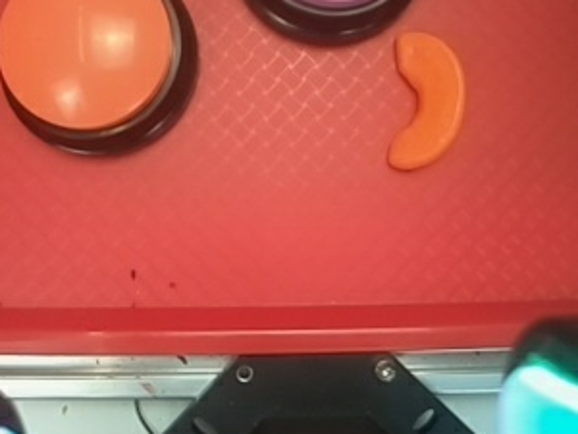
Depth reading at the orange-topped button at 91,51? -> The picture puts the orange-topped button at 91,51 at a depth of 248 mm.
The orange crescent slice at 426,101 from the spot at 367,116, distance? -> Straight-line distance, the orange crescent slice at 426,101 to the spot at 367,116: 27 mm.
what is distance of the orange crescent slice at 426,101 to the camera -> Relative to the camera, the orange crescent slice at 426,101 sits at a depth of 280 mm.
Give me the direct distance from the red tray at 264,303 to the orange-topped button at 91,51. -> The red tray at 264,303 and the orange-topped button at 91,51 sit about 130 mm from each other.
